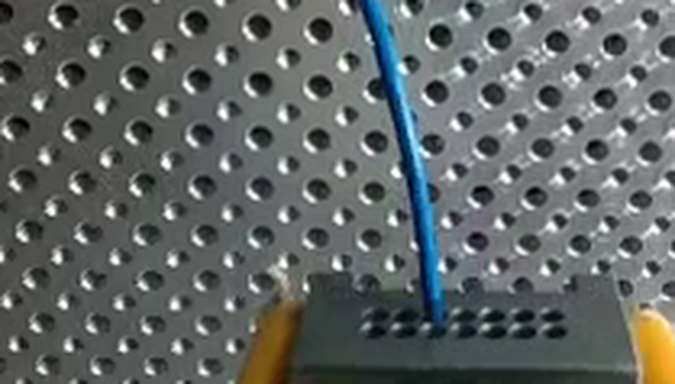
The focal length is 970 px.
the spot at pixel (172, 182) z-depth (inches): 13.9
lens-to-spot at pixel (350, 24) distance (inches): 12.7
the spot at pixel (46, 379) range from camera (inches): 15.6
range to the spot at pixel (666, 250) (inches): 14.3
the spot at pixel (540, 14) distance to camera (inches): 12.6
